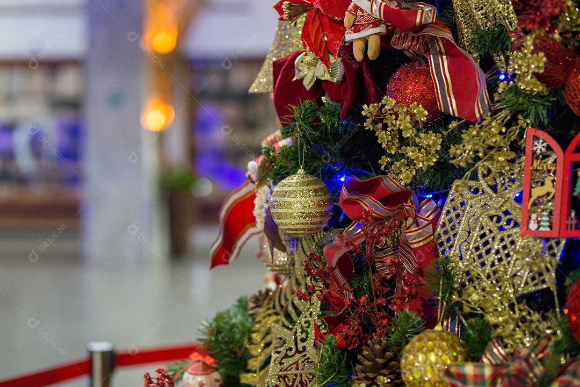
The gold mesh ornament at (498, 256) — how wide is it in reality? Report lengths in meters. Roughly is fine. 0.14 m.
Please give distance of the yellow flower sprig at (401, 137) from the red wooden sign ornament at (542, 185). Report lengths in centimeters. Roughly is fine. 23 cm.
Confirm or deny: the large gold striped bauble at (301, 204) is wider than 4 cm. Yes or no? Yes.
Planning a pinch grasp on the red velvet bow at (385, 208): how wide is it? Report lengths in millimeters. 148 mm.
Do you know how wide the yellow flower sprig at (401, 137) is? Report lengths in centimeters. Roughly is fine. 11 cm.
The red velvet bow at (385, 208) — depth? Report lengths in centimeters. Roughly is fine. 117 cm.
